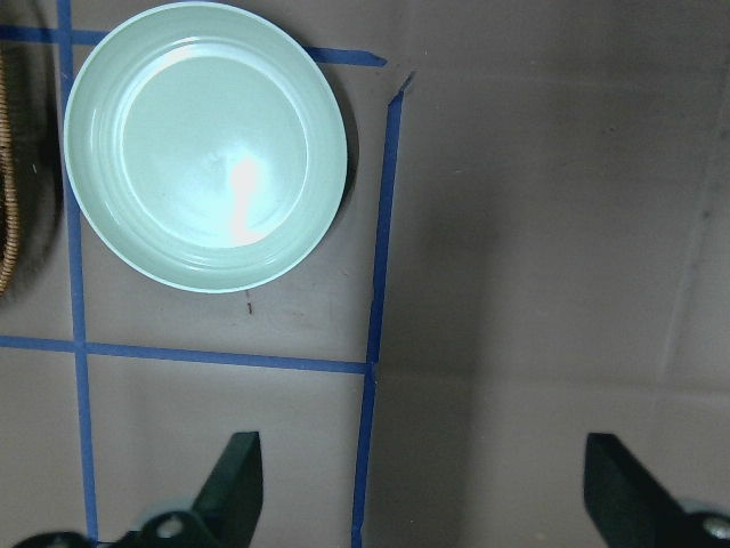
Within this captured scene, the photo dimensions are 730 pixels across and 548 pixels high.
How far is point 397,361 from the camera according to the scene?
0.434m

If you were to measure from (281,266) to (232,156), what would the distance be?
0.292 feet

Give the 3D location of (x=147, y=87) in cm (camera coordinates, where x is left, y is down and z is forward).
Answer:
(16.0, -13.3, 37.8)

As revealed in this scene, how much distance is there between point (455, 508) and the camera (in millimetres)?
465

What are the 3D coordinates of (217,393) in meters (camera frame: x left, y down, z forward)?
(0.127, 0.100, 0.440)

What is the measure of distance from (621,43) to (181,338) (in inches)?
15.81

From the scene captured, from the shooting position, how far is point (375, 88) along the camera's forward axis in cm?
38.4

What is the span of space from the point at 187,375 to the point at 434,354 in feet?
0.669

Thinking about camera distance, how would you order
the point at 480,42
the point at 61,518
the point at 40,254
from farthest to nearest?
the point at 61,518
the point at 40,254
the point at 480,42

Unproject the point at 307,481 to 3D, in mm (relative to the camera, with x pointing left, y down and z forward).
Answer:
(55, 181, 459)

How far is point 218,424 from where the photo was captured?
44.7 centimetres

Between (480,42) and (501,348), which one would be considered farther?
(501,348)

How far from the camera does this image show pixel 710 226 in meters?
0.410

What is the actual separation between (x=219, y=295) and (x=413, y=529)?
0.268m

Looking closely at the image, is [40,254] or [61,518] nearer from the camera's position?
[40,254]

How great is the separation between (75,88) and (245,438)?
1.064 feet

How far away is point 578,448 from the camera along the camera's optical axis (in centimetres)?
45.2

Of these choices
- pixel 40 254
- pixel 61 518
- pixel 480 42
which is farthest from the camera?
pixel 61 518

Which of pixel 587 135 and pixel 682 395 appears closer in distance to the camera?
pixel 587 135

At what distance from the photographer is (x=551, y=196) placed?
0.403 meters

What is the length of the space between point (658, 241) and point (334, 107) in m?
0.270

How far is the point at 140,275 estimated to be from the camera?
0.417 meters

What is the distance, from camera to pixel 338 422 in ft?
1.464
